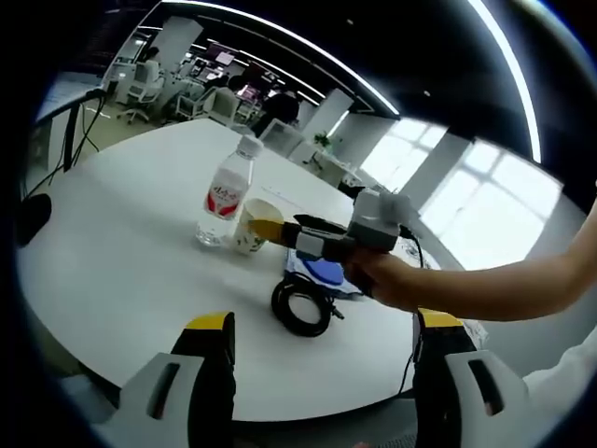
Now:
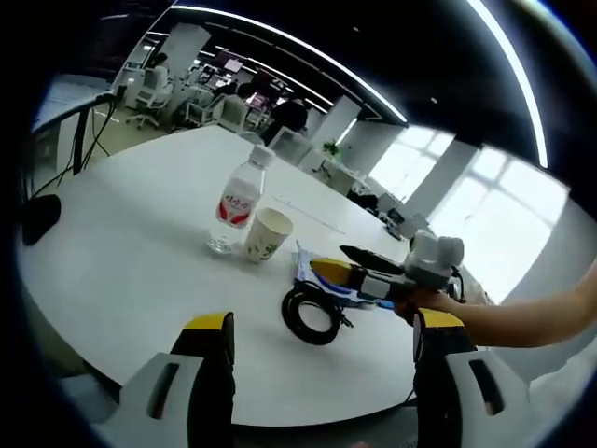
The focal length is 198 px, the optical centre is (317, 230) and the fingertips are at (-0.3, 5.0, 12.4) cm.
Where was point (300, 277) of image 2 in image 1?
[290, 268]
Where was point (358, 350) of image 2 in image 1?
[350, 342]
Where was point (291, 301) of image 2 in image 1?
[281, 292]
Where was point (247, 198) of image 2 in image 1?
[235, 189]
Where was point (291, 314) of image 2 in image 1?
[281, 306]
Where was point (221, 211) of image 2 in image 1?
[209, 202]
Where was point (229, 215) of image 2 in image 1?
[217, 206]
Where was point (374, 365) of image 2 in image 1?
[366, 357]
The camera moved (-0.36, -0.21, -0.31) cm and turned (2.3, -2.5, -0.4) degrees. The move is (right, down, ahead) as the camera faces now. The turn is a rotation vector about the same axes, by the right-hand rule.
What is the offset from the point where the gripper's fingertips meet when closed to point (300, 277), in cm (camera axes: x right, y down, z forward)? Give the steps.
Same point in image 1: (290, 268)
Lens distortion: small
Without the rotation = (290, 268) rotated by (-2.3, 2.5, 0.4) degrees = (298, 276)
Shift in x = 298 − 300 = -2 px, too small to triangulate
Estimated depth ≈ 34.9 cm
Right of the camera ≈ -3.0 cm
Down from the camera ≈ 8.6 cm
Offset = (right, down, depth) − fingertips = (-3.0, 8.6, 34.9) − (-0.3, 5.0, 12.4) = (-2.7, 3.6, 22.5) cm
Between the fingers? no
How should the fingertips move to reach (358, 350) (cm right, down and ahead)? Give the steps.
Same point in image 1: (350, 342)
Lens distortion: too large to triangulate
Estimated depth ≈ 29.6 cm
Right of the camera ≈ 7.2 cm
Down from the camera ≈ 21.1 cm
Offset = (right, down, depth) − fingertips = (7.2, 21.1, 29.6) − (-0.3, 5.0, 12.4) = (7.5, 16.1, 17.2) cm
Between the fingers? no
